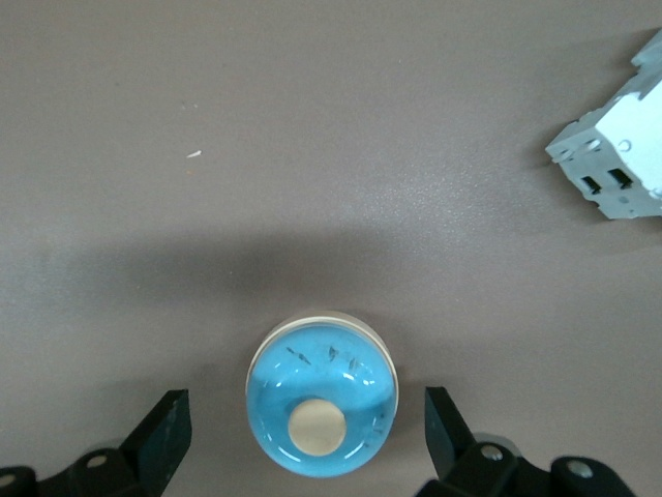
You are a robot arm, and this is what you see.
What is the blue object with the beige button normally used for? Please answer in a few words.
Ringing for attention
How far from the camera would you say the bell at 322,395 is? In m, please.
0.140 metres
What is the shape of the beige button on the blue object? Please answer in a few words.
Round
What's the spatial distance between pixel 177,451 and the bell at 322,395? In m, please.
0.054 metres
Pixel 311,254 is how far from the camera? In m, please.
0.174 metres
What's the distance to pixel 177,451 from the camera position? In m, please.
0.138 metres
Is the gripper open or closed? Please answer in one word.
Open
